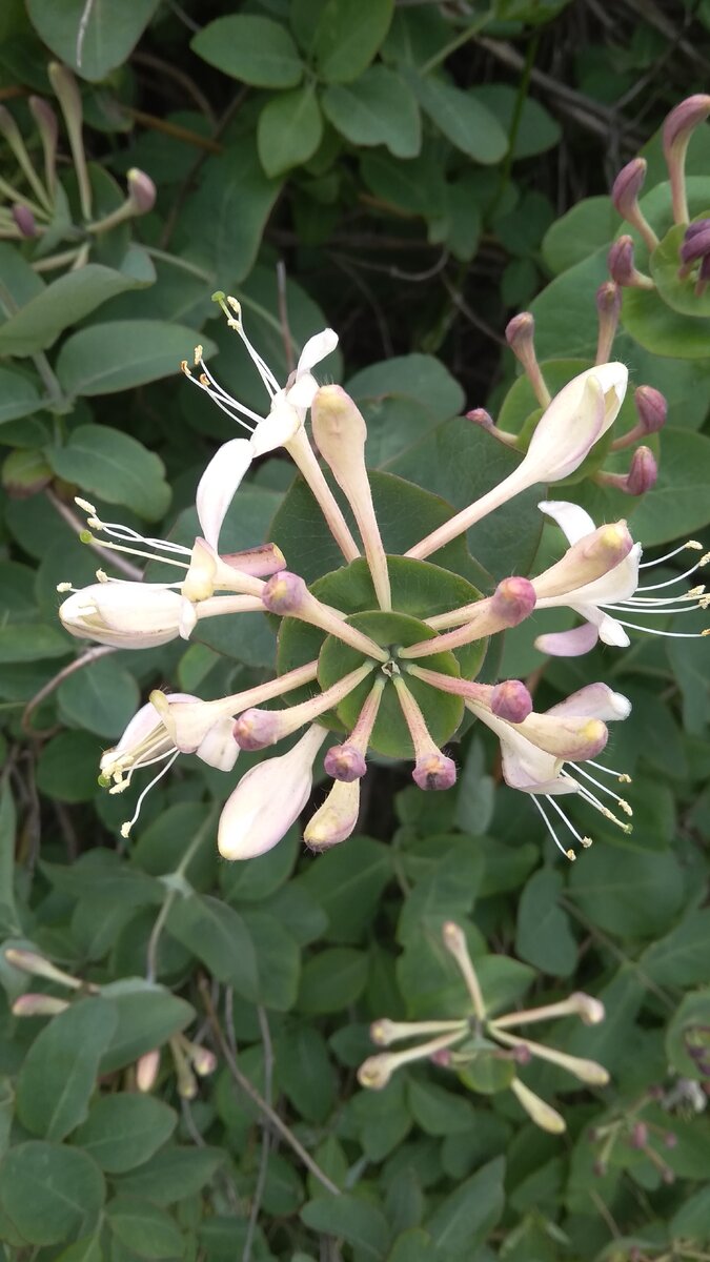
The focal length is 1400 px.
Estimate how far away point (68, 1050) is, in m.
0.216
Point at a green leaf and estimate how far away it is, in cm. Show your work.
Position in the image: (124, 354)
Edge pixels: (56, 370), (207, 339)
Size in pixels = √((207 − 56)² + (370 − 339)²) = 154 px
Actual size ≈ 2.5 cm
Depth = focal length × actual size ÷ size in pixels = 1400 × 2.5 ÷ 154 = 22.7 cm
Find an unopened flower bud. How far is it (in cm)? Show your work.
Position in the image: (680, 144)
Edge pixels: (674, 221), (689, 96)
Size in pixels = √((689 − 674)² + (221 − 96)²) = 126 px
Actual size ≈ 1.7 cm
Depth = focal length × actual size ÷ size in pixels = 1400 × 1.7 ÷ 126 = 18.9 cm
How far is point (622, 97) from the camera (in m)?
0.286
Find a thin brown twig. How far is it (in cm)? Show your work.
Position in the image: (258, 1094)
Edge pixels: (200, 978), (333, 1195)
Size in pixels = √((333 − 200)² + (1195 − 978)²) = 255 px
Actual size ≈ 4.6 cm
Depth = focal length × actual size ÷ size in pixels = 1400 × 4.6 ÷ 255 = 25.3 cm
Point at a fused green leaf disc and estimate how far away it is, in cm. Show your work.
Position in the image: (412, 607)
Edge pixels: (344, 567), (440, 740)
Size in pixels = √((440 − 344)² + (740 − 567)²) = 198 px
Actual size ≈ 2.4 cm
Depth = focal length × actual size ÷ size in pixels = 1400 × 2.4 ÷ 198 = 17.0 cm
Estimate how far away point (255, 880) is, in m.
0.252
